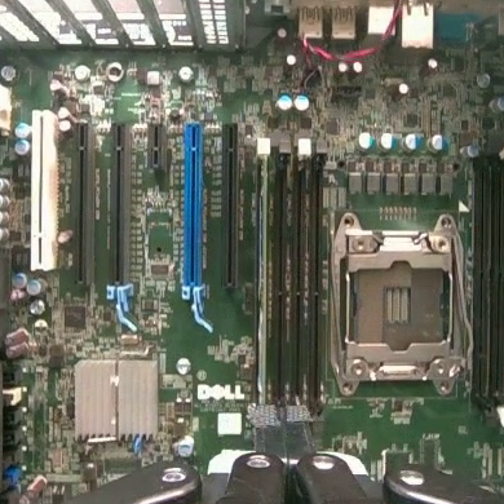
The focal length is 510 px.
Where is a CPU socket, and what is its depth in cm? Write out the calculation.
Location: (394, 328)
Opposite edges: (397, 231), (397, 380)
Size in the image = 380 − 231 = 149 px
True size ≈ 8.4 cm
Distance from the camera = focal length × true size / size in the image = 510 × 8.4 / 149 = 28.8 cm
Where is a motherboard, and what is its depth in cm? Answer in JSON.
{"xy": [260, 239], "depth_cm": 28.7}
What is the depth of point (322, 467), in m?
0.10
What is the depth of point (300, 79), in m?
0.29
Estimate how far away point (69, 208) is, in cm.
28.8
